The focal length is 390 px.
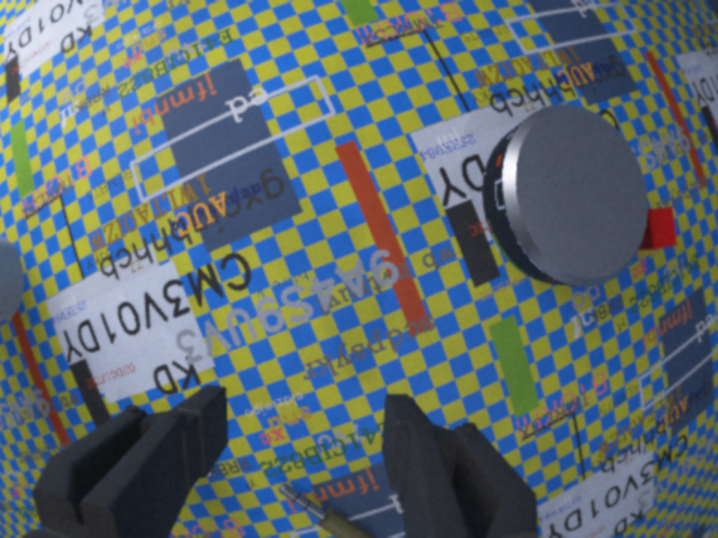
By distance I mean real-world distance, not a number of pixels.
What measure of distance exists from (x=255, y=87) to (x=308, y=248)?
8.9cm

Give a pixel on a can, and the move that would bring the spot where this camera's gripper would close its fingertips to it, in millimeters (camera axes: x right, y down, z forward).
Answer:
(566, 198), offset (111, -92, 5)

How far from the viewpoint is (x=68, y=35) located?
0.17 meters

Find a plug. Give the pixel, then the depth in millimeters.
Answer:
[326,516], 179 millimeters

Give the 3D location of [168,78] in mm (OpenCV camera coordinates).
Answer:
(-102, -105, 179)

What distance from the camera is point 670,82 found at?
192 millimetres

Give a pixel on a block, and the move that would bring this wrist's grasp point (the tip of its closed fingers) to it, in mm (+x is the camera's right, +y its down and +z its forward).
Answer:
[660, 229], offset (185, -82, 21)

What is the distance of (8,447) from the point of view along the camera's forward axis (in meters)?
0.18

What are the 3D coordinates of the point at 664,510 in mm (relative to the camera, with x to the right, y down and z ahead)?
(241, 182, 197)

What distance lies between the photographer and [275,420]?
0.606 ft

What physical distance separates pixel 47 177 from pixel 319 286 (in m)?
0.18

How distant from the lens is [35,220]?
6.97 inches

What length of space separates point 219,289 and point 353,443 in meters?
0.10

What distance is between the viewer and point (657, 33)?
19.1 cm

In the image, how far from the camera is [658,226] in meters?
0.17

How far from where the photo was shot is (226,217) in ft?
0.60

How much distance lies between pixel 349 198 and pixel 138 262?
0.372ft
